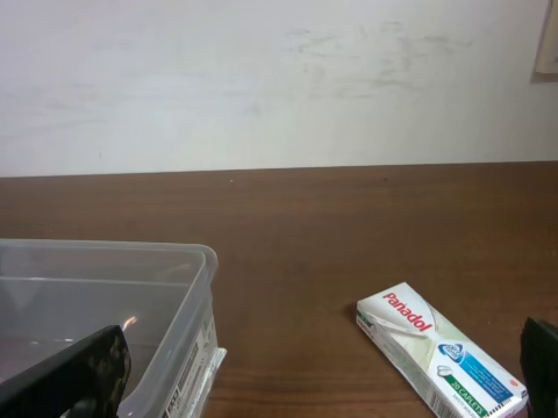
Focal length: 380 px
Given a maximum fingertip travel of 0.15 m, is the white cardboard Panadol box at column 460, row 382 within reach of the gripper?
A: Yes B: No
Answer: B
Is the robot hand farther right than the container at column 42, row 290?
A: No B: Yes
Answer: B
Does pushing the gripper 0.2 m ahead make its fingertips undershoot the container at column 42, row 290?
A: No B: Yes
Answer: A
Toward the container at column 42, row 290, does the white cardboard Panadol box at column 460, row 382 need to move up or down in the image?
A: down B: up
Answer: B
